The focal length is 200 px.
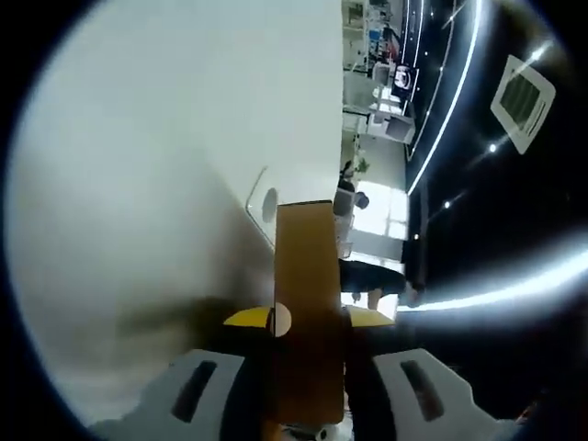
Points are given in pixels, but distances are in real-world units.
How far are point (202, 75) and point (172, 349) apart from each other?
18.7 centimetres

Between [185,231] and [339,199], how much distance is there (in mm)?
2769

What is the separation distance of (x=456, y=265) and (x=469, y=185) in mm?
1405

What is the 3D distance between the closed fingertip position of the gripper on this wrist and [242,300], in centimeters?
11.2

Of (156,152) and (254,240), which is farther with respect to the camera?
(254,240)

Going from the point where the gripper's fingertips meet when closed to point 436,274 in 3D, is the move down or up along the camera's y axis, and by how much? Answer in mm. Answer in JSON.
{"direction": "down", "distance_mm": 933}

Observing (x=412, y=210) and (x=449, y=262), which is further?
(x=412, y=210)

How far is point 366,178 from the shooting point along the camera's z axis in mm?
5342

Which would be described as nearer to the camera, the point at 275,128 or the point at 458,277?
the point at 275,128

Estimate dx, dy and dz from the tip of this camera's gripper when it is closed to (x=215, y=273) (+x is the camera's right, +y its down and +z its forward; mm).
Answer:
(-73, -9, 24)

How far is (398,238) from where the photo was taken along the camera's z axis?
15.716ft

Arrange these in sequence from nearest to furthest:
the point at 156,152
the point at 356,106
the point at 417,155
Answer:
the point at 156,152
the point at 356,106
the point at 417,155

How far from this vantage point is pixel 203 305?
0.443ft

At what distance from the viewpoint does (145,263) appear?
78 millimetres

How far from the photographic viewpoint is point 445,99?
287.0 cm

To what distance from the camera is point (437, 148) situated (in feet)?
11.45

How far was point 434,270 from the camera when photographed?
3.21 meters

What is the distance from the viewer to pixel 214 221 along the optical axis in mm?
138

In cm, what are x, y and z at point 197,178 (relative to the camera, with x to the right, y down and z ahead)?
(-7.0, -2.9, 11.0)

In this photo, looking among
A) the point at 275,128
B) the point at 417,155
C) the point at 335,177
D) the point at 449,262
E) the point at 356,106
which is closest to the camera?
the point at 275,128

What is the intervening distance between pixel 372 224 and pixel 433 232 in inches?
67.96

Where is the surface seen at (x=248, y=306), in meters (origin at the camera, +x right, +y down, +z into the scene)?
(-0.072, 0.104, 0.223)

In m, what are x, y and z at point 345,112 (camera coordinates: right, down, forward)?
(0.755, -2.069, 3.134)

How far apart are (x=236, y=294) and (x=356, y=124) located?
3785mm

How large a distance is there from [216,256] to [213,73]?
5.46 inches

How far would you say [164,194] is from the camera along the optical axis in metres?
0.09

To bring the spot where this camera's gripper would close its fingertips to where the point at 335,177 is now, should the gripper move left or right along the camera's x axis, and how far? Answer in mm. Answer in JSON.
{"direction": "right", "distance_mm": 139}
